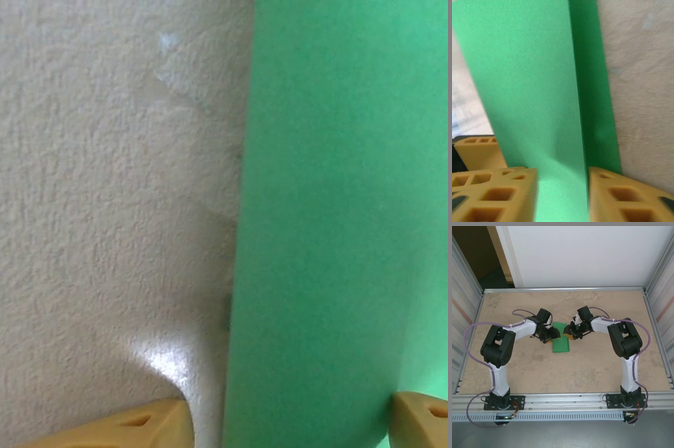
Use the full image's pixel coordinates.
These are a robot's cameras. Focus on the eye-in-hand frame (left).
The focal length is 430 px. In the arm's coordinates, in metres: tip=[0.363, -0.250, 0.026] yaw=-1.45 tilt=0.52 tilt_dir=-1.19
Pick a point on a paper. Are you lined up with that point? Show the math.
Paper: pixel (393, 218)
Going straight down, the gripper lands at: (285, 412)
Error right in the picture: about 0.018 m
Error up in the picture: about 0.044 m
Picture right, in the arm's axes = (cos(yaw), sin(yaw)) = (cos(-1.45), sin(-1.45)) = (0.121, -0.993)
Picture up, in the arm's axes = (-sin(yaw), cos(yaw)) = (0.993, 0.121)
Move = error right * picture right + error up * picture up = 0.018 * (0.121, -0.993) + 0.044 * (0.993, 0.121) = (0.046, -0.013) m
Target = tip + move = (0.363, -0.250) + (0.046, -0.013) = (0.409, -0.263) m
Length of the move = sqrt(0.046^2 + (-0.013)^2) = 0.048 m
Lined up (within 0.02 m)? 0.048 >= 0.02, so no
